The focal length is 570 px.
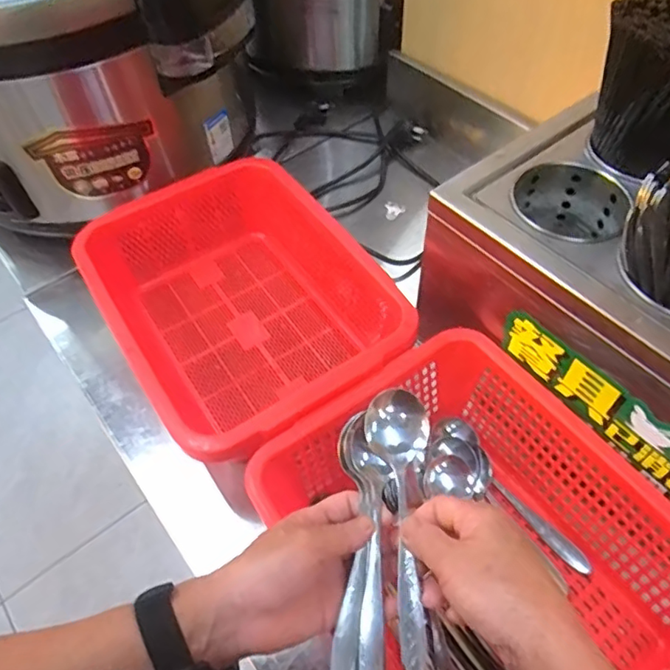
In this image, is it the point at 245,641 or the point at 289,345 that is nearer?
the point at 245,641

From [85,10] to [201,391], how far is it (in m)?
0.390

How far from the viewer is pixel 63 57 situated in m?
0.561

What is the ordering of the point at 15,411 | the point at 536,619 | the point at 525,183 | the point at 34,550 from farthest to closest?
the point at 15,411 → the point at 34,550 → the point at 525,183 → the point at 536,619

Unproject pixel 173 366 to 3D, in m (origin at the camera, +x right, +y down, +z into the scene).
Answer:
(-0.174, 0.034, 0.610)

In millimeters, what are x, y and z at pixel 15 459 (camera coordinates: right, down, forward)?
(-837, 326, 1486)

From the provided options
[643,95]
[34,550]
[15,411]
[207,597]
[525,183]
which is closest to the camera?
[207,597]

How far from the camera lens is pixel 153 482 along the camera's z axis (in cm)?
60.0

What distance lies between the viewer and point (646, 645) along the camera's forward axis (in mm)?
463

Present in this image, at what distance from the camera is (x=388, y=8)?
84.0cm

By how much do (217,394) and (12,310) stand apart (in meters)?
1.361

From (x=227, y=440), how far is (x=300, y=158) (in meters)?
0.535

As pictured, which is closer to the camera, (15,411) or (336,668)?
(336,668)

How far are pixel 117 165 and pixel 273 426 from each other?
38.7 centimetres

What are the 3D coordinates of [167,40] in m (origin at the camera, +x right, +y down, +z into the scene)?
(-0.174, -0.307, 0.591)

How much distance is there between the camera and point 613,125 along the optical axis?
0.485 meters

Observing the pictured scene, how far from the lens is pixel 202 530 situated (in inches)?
23.88

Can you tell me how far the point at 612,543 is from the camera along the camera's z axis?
496 mm

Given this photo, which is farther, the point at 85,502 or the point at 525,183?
the point at 85,502

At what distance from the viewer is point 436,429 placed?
0.562 metres

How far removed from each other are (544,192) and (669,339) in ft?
0.593

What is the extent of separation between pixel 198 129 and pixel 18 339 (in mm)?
1193

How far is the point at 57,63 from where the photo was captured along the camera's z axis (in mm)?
562
